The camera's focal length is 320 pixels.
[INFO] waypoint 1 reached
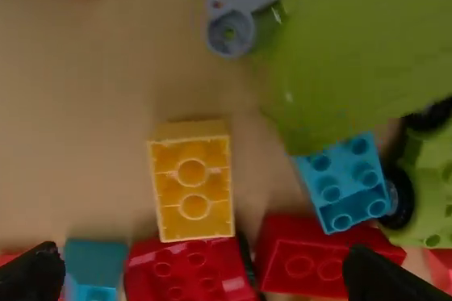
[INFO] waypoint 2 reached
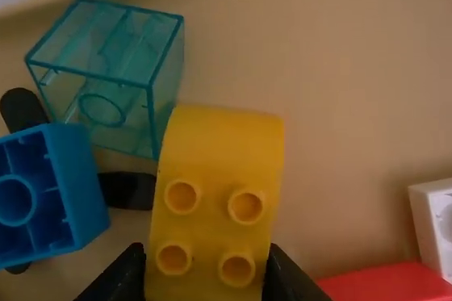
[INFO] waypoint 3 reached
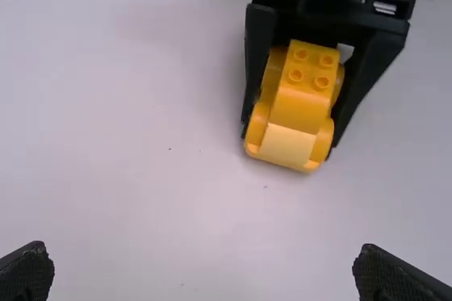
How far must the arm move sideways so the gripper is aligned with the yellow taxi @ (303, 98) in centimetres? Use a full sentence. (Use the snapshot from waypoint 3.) The horizontal offset in the image from the tool tip to the yellow taxi @ (303, 98) is 6.2 centimetres right.
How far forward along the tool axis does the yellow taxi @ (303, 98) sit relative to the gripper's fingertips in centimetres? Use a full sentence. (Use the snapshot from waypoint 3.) Along where the gripper points, the separation between its tips and the yellow taxi @ (303, 98) is 11.5 centimetres.
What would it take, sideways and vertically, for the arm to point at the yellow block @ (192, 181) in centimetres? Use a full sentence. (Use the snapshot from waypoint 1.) To aim the arm at the yellow block @ (192, 181), jog it 0.4 centimetres left and 0.2 centimetres up.
